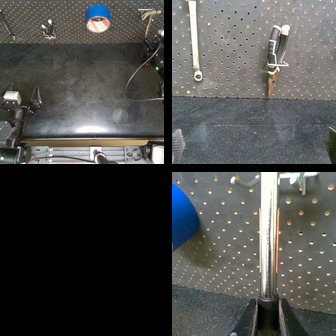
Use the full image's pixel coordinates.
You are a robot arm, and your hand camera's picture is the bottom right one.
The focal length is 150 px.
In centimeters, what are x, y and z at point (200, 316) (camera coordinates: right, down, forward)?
(-10.8, 12.9, 31.5)

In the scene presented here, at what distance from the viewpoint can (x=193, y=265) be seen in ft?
0.995

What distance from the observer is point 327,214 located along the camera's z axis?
14.6cm

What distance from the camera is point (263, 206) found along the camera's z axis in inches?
2.68

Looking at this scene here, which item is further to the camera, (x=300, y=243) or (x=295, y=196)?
(x=300, y=243)

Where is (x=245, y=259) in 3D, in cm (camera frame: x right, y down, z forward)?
(-1.3, 0.9, 23.9)

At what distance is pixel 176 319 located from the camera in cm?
32.6

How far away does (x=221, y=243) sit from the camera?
233 millimetres

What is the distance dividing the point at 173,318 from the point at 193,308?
43mm

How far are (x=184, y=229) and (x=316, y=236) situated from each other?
0.533 ft

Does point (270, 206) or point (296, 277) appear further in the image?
point (296, 277)

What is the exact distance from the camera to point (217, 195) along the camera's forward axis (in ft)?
0.586

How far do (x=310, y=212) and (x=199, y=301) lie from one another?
0.995 ft

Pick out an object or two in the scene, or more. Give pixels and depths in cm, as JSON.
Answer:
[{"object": "chrome hammer shaft", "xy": [268, 240], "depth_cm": 7.2}, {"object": "blue tape", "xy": [178, 208], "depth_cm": 18.4}]

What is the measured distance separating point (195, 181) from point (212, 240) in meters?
0.086

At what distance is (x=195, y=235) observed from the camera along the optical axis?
0.791 feet

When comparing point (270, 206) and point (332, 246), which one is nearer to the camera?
point (270, 206)

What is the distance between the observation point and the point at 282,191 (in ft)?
0.483
